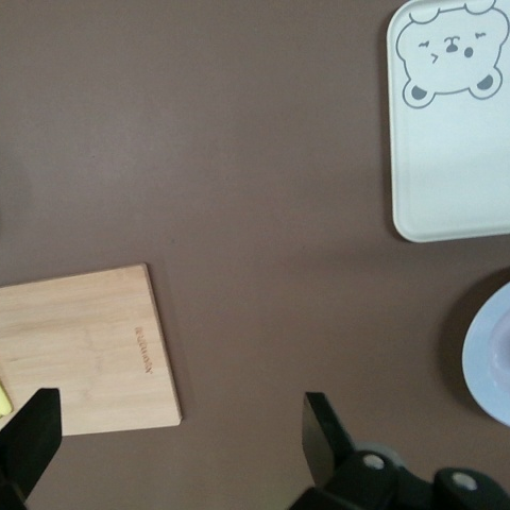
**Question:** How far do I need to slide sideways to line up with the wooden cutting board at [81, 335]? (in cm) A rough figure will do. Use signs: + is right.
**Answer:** -17

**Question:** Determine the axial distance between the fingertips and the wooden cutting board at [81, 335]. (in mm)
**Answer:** 397

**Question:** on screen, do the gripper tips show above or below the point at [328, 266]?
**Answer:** below

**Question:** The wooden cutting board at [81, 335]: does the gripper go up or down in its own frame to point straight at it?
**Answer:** down

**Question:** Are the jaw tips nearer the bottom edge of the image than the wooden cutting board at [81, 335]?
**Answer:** yes

